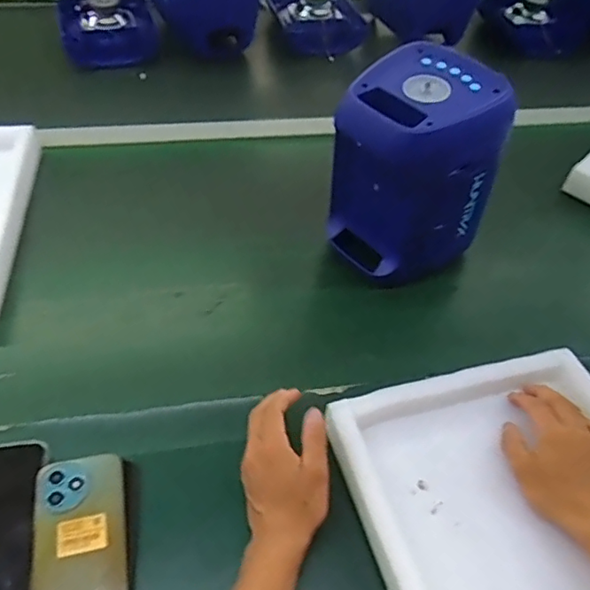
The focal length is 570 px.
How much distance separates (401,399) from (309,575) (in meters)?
0.187

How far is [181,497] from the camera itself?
1.785ft

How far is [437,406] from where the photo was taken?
0.592 metres

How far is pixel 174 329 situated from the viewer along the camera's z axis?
0.743 m

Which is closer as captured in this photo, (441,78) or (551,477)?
(551,477)

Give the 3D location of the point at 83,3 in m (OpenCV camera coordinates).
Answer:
(-0.439, -0.607, 1.193)

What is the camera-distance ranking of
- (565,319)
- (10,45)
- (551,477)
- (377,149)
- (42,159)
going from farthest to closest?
(10,45), (565,319), (42,159), (377,149), (551,477)

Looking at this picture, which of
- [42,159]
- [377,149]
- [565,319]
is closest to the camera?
[377,149]

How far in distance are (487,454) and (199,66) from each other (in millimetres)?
1044

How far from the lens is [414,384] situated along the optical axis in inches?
23.23

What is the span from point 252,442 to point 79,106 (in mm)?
1072

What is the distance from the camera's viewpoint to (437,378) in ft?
1.939

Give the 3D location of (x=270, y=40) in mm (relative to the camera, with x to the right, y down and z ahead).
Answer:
(-56, -581, 1309)

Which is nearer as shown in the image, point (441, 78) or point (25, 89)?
point (441, 78)

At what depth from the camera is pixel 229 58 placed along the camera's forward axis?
49.92 inches

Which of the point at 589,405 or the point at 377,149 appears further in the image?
the point at 377,149

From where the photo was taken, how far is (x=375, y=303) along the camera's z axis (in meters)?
0.761

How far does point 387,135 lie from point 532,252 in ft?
1.803

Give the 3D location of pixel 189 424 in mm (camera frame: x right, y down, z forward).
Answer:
(-109, 134, 592)

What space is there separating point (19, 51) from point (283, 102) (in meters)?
0.581

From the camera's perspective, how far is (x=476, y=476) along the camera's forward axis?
563 millimetres

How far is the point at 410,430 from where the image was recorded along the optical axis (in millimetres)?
575

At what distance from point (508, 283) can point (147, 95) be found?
0.897 meters
